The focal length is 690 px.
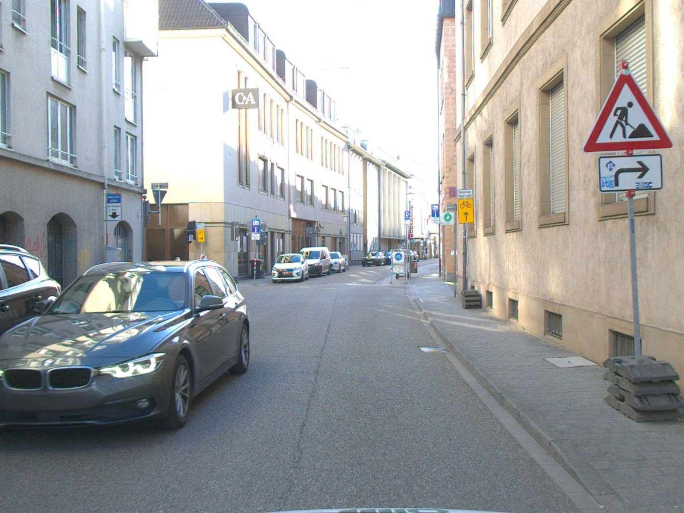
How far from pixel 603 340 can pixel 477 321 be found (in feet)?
19.7

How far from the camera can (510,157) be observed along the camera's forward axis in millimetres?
14481

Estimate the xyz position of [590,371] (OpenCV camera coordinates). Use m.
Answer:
(3.04, 1.35, 8.39)

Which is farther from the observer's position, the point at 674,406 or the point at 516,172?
the point at 516,172

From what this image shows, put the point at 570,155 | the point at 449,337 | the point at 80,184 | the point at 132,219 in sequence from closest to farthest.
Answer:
the point at 570,155, the point at 449,337, the point at 80,184, the point at 132,219

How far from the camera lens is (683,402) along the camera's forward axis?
6437 mm

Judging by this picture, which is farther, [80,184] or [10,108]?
[80,184]

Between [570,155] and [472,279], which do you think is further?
[472,279]

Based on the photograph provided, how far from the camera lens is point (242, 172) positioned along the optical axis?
38.7m

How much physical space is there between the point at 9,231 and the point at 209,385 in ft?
34.6

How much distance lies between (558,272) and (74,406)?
24.9 ft

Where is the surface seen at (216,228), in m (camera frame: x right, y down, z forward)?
(-6.43, -1.39, 35.34)

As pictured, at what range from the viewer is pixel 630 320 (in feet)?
26.3

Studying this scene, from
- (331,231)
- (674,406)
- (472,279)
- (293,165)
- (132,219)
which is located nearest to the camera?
(674,406)

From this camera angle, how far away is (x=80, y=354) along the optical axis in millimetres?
5901

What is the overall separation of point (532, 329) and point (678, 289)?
5.65 metres

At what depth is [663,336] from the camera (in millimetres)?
7086

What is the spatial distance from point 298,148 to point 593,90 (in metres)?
44.7

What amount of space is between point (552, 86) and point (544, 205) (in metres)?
1.87

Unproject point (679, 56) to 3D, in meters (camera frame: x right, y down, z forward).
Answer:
(3.17, -1.80, 6.42)

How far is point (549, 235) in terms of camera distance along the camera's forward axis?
443 inches

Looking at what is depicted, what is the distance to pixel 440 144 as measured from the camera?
39.4m

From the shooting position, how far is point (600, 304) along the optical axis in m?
9.01
